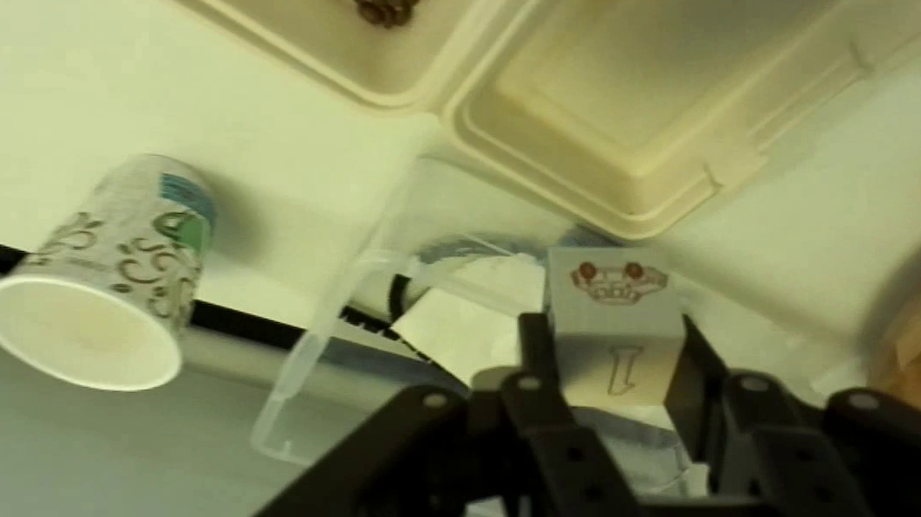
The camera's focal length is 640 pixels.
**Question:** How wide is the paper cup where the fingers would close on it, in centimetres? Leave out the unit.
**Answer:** 8.5

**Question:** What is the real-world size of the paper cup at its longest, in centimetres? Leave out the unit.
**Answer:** 12.6

